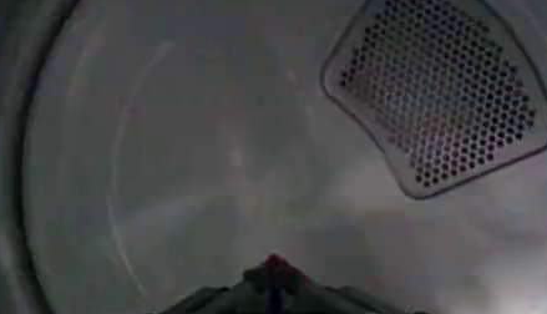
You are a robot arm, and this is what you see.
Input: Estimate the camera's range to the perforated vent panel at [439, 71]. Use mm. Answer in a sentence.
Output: Seen from the camera, the perforated vent panel at [439, 71] lies at a depth of 221 millimeters.
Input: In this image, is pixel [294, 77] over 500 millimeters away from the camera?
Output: no
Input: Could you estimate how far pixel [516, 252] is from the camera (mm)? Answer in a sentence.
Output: The distance between the camera and pixel [516, 252] comes out to 229 millimeters.
